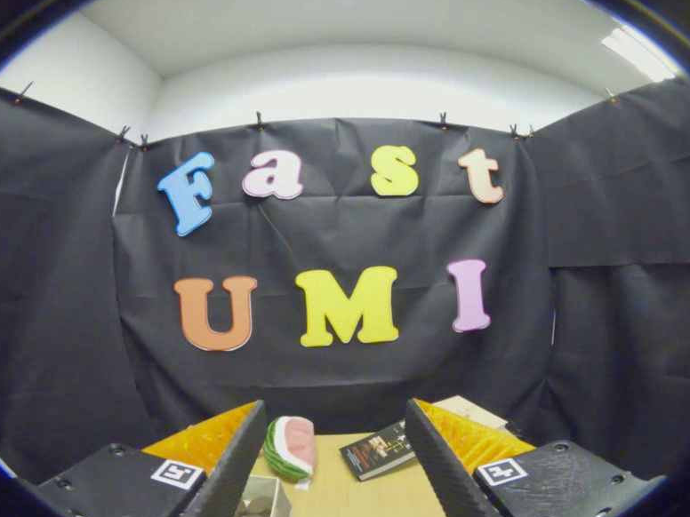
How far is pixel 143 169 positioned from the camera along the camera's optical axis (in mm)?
1054

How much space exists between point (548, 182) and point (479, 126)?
0.481 m

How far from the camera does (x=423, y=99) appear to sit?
124.5cm

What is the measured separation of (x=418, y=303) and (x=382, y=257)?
9.40 inches

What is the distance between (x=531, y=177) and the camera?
1.145 m

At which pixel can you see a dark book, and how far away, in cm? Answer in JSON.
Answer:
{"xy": [377, 451], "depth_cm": 62.4}

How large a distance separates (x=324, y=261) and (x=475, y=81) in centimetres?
161.5

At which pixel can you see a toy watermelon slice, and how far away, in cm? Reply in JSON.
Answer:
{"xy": [290, 447], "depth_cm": 59.2}

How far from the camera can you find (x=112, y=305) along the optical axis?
2.863ft

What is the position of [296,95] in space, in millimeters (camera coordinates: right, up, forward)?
(-239, 949, 1204)

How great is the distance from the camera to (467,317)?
1.019m

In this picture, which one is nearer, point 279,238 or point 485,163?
point 279,238

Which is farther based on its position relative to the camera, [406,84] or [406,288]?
[406,84]

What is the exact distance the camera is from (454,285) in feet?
3.437

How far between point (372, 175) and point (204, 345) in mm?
1018

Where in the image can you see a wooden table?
(371,513)

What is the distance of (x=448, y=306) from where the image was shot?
1028 mm

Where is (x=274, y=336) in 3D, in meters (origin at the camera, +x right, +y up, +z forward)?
(-0.258, -0.321, 0.986)

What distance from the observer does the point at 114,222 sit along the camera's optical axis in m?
0.949
